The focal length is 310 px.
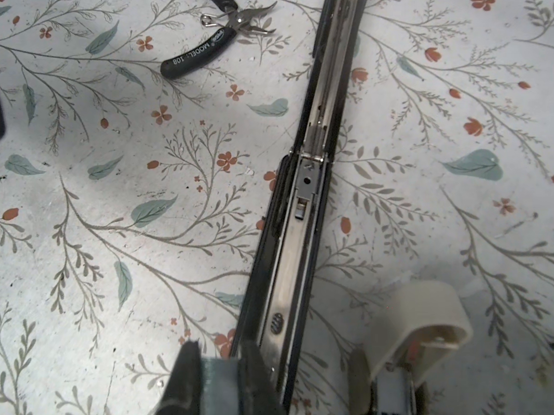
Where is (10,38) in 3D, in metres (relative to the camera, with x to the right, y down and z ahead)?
(-0.219, -0.130, 0.213)

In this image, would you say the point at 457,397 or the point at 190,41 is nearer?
the point at 457,397

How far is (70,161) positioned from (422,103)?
24.4 cm

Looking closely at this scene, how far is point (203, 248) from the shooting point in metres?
0.189

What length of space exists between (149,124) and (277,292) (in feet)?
0.450

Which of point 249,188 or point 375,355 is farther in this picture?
point 249,188

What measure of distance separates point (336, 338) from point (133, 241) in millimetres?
130

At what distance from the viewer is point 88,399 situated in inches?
6.44

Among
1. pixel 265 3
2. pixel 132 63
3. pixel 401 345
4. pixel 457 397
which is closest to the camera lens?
pixel 401 345

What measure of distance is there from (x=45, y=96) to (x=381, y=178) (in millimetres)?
246

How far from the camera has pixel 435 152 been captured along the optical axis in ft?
0.714

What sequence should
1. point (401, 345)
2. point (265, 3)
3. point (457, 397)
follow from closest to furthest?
point (401, 345) → point (457, 397) → point (265, 3)

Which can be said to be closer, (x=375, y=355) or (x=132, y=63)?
(x=375, y=355)

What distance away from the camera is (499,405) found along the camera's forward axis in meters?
0.186

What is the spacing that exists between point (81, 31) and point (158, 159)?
0.130 metres

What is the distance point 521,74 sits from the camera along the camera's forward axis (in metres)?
0.237

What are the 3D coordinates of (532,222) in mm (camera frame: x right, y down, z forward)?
(144, 7, 211)

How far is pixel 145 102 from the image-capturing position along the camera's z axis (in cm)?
20.9

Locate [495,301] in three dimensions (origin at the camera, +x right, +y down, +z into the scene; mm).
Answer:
(115, 47, 199)

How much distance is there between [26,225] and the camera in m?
0.181

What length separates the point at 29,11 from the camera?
0.220m

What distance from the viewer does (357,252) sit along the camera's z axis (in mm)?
198

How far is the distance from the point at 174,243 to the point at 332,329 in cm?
10.2
